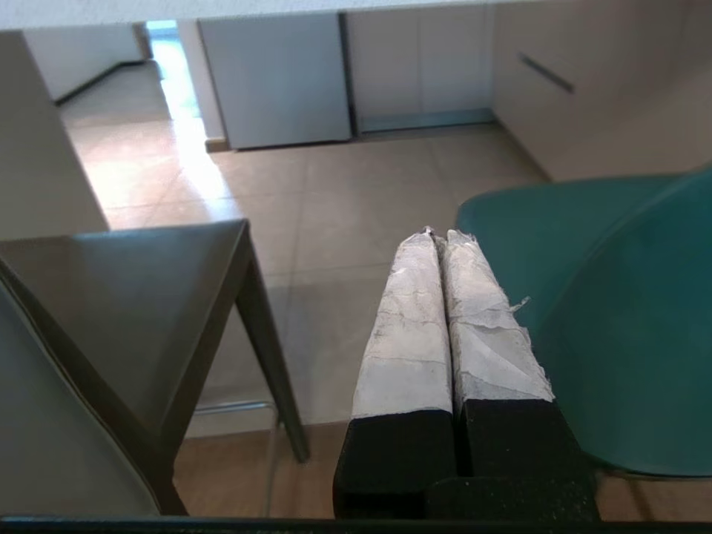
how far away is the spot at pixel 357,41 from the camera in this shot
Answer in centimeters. 234.3 centimeters
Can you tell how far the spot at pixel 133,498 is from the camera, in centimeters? 36.0 centimeters
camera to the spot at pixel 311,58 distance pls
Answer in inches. 91.0 inches
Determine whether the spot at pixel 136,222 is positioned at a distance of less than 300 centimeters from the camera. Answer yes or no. Yes
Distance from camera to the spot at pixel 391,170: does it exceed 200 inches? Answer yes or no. No
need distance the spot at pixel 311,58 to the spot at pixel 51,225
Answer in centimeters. 151.3 centimeters
